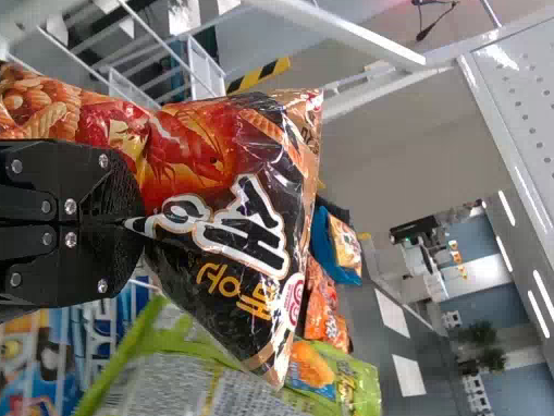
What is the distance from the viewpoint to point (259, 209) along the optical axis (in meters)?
0.192

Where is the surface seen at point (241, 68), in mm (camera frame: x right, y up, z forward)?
(-174, 684, 2120)

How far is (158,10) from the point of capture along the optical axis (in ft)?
9.117

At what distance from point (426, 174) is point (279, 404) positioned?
166.4cm

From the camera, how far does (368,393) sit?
13.46 inches

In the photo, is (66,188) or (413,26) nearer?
(66,188)

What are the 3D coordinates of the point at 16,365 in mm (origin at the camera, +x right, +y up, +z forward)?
(-238, -145, 392)

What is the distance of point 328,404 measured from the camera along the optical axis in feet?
1.051

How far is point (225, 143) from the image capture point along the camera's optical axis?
20.5 cm

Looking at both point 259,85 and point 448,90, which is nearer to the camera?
point 448,90

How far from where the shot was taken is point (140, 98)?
6.830 ft

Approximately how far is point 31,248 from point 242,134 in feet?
0.370

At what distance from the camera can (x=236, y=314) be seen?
0.173m

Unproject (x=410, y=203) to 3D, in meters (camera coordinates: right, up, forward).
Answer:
(0.630, 0.023, 2.003)

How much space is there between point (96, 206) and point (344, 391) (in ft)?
0.856

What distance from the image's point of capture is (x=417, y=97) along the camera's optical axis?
1.595m

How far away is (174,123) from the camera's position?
216mm

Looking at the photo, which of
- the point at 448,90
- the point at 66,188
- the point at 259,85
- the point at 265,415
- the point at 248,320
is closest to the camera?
the point at 66,188

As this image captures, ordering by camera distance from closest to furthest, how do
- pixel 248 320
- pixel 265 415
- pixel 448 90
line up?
pixel 248 320, pixel 265 415, pixel 448 90

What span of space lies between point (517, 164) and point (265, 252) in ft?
0.980

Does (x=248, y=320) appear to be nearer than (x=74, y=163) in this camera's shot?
No

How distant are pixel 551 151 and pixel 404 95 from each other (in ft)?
4.325

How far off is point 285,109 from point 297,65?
1871mm
